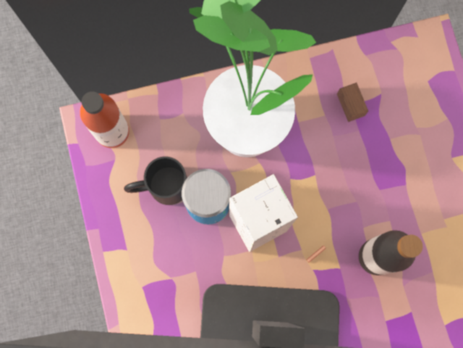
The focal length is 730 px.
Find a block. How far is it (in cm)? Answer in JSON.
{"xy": [352, 102], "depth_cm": 119.9}
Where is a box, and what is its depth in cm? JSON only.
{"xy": [261, 212], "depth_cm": 99.5}
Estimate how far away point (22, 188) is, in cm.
206.1
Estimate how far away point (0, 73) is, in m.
2.119
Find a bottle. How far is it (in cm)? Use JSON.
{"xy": [389, 252], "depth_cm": 101.9}
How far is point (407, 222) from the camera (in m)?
1.200
